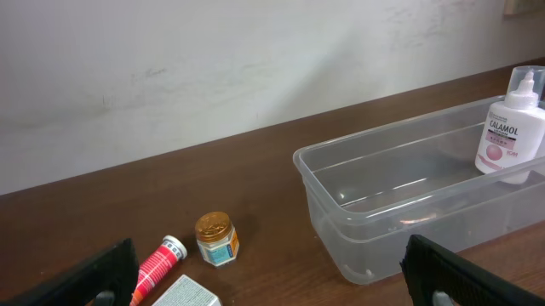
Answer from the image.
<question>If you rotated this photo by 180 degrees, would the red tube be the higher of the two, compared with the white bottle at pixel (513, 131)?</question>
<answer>yes</answer>
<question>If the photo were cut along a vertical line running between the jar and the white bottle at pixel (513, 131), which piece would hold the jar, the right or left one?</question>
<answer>left</answer>
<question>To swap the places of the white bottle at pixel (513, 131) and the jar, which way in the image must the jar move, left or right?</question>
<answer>right</answer>
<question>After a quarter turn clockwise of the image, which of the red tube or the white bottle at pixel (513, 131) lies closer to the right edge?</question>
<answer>the white bottle</answer>
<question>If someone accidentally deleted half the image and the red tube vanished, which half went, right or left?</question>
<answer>left</answer>
